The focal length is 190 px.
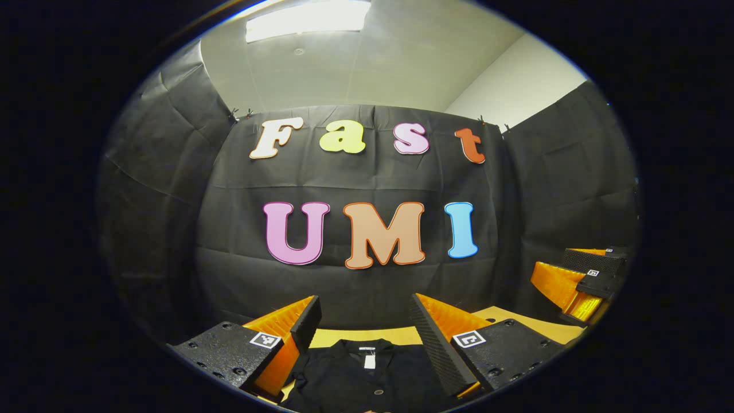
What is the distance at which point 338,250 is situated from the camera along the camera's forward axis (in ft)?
2.24

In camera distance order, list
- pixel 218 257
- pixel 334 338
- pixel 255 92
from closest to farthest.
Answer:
pixel 334 338
pixel 218 257
pixel 255 92

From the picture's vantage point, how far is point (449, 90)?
1.61 metres

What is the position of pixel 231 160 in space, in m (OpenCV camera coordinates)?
(-0.739, -0.296, 0.761)

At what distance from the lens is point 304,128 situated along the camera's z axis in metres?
0.85

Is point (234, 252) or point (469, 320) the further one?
point (234, 252)

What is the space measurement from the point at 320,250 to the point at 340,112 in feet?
2.74

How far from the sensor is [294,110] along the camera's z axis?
0.90m

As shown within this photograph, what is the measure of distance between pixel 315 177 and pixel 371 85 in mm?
1766

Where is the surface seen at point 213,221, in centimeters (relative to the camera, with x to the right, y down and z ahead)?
(-75.6, 7.1, 65.7)

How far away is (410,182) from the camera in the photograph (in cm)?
76.6

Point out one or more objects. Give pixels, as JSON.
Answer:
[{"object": "tan wooden table", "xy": [541, 327]}]

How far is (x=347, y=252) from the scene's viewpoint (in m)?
0.68

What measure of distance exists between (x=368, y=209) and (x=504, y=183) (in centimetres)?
69.7

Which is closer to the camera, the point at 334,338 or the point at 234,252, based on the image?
the point at 334,338

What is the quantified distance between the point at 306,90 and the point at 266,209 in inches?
75.56

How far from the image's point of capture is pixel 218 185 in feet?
2.33

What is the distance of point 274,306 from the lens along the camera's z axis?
0.59 m
